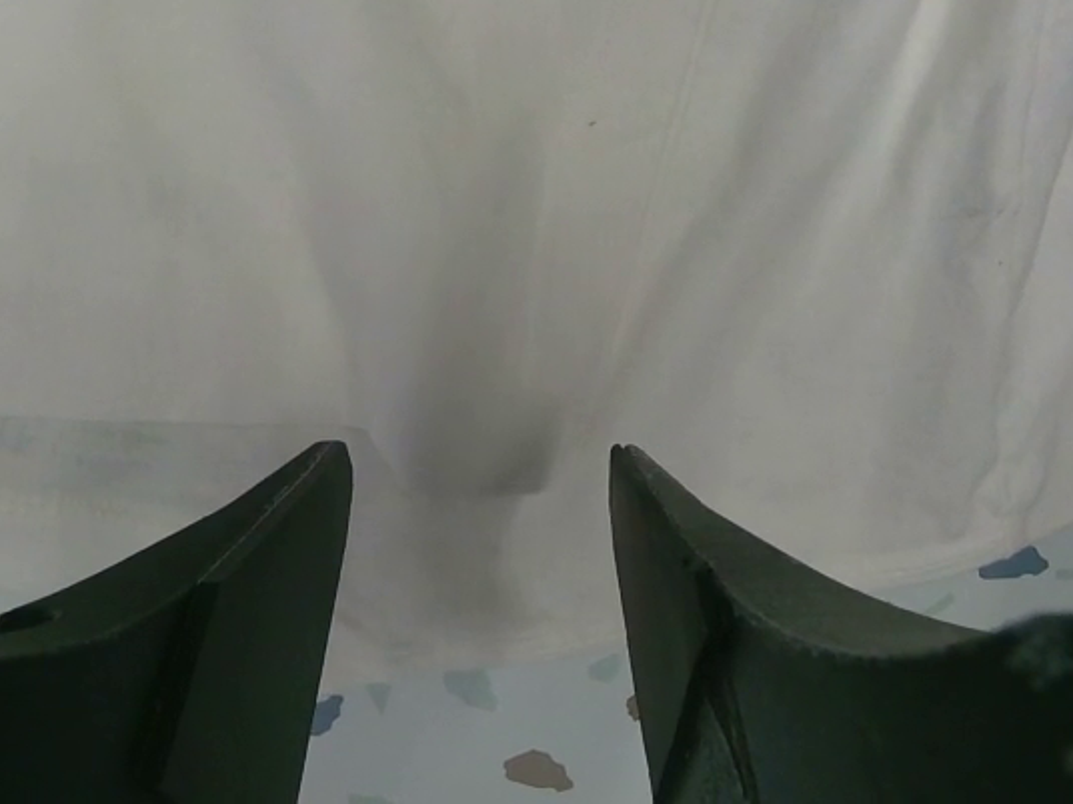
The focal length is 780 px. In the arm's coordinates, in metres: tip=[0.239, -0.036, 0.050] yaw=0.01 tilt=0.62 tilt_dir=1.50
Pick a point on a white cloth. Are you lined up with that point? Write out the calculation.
White cloth: at (479, 163)
Going straight down, the gripper lands at: (475, 392)
Gap right in the image ≈ 0.002 m
Gap up in the image ≈ 0.055 m
Image right, in the arm's axes = (cos(yaw), sin(yaw)) = (cos(0.01), sin(0.01)) = (1.000, 0.010)
Image up, in the arm's axes = (-sin(yaw), cos(yaw)) = (-0.010, 1.000)
Move = gap right × image right + gap up × image up = 0.002 × (1.000, 0.010) + 0.055 × (-0.010, 1.000) = (0.001, 0.055) m
Goal = tip + move = (0.239, -0.036) + (0.001, 0.055) = (0.240, 0.019) m
Length of the move = √(0.001² + 0.055²) = 0.055 m
Lined up (within 0.02 m)? 0.055 ≥ 0.02, so no
